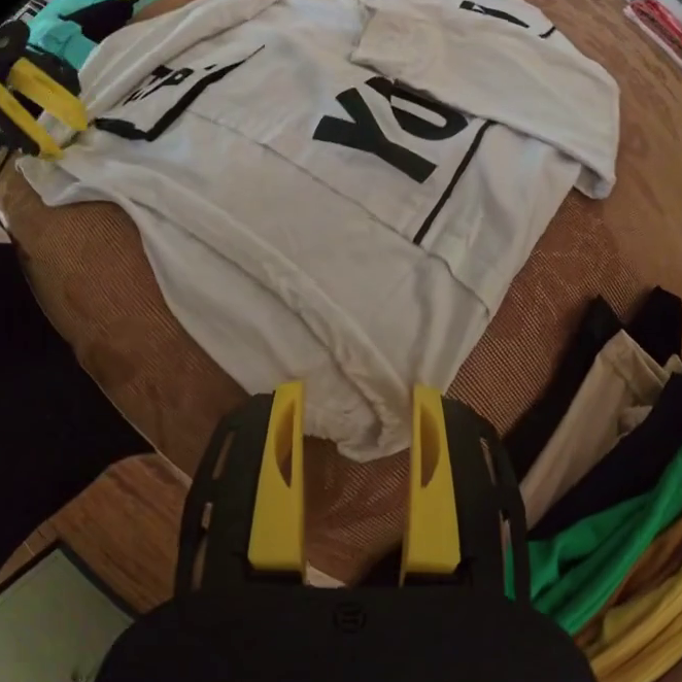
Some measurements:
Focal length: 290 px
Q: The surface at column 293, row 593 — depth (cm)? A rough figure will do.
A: Roughly 4 cm from the viewpoint.
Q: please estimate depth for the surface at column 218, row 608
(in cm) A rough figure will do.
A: 4 cm or so.
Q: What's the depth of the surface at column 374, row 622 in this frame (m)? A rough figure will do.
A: Around 0.04 m.
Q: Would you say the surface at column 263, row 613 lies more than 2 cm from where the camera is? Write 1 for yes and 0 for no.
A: 1
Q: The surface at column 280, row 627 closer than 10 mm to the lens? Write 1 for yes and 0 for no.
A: 0
